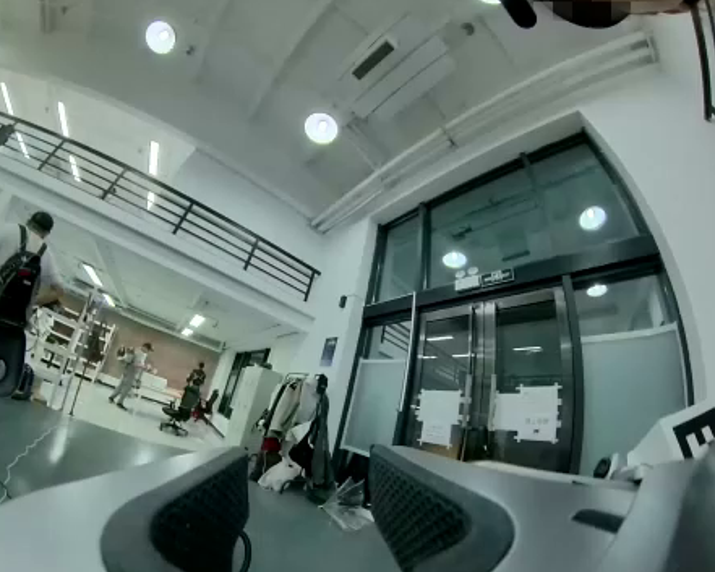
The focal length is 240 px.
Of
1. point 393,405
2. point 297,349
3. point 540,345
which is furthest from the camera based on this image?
point 297,349

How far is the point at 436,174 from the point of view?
12.412 feet

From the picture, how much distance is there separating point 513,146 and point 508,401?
10.693 ft

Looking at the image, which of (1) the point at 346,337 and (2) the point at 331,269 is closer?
(1) the point at 346,337

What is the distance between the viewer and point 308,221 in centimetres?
527.2

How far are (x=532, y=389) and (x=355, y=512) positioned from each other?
7.128 feet

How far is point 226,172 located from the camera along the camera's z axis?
4.217 metres

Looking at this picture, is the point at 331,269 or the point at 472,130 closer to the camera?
the point at 472,130

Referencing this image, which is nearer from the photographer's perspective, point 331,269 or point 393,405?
point 393,405

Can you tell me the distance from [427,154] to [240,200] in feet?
10.793

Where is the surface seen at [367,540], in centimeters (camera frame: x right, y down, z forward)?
(19.1, 222.0, 149.9)

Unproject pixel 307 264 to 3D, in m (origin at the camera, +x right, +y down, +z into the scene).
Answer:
(-0.984, -0.434, 4.842)

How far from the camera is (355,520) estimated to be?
1799 mm

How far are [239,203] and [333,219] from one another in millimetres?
1871

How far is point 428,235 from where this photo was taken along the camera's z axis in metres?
3.929

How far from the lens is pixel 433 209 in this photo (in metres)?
4.189

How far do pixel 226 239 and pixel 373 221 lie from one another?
8.850 feet

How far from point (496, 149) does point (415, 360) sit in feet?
10.186

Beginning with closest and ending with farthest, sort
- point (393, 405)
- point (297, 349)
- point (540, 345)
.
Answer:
point (540, 345) → point (393, 405) → point (297, 349)

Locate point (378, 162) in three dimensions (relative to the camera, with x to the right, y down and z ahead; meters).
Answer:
(0.413, -2.202, 4.336)

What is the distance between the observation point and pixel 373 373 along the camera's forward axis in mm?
3262

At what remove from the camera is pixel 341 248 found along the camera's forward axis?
4872mm

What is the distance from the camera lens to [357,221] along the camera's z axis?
16.446 feet
